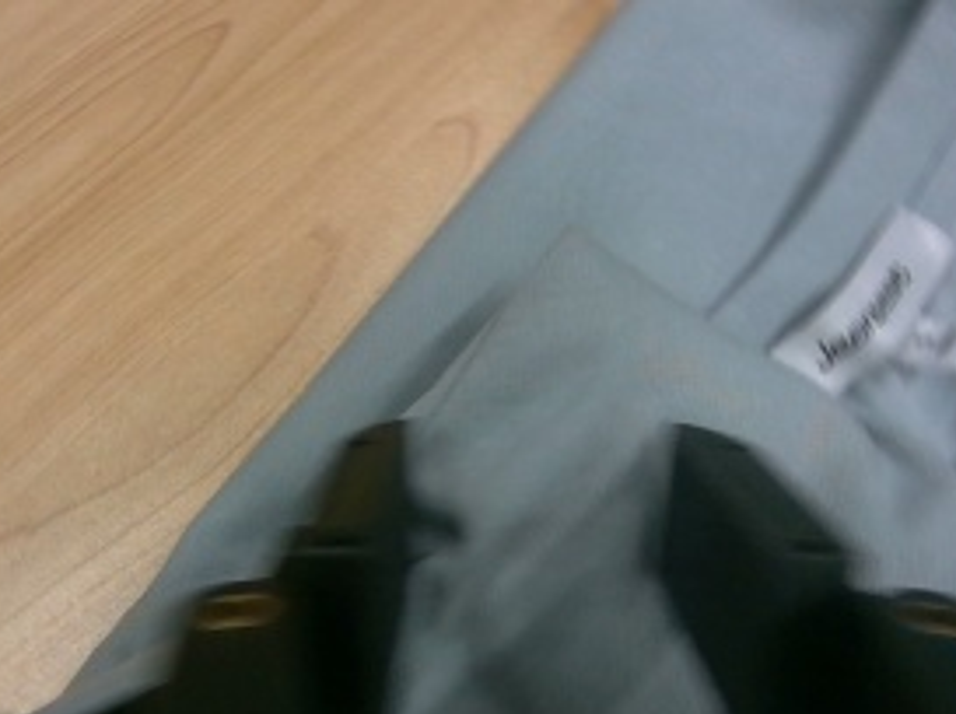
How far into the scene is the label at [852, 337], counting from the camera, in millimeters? 138 millimeters
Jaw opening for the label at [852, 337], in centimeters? 1.6 centimeters
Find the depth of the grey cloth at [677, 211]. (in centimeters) 15.1 centimeters
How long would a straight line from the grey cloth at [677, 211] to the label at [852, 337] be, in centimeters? 4.1 centimeters
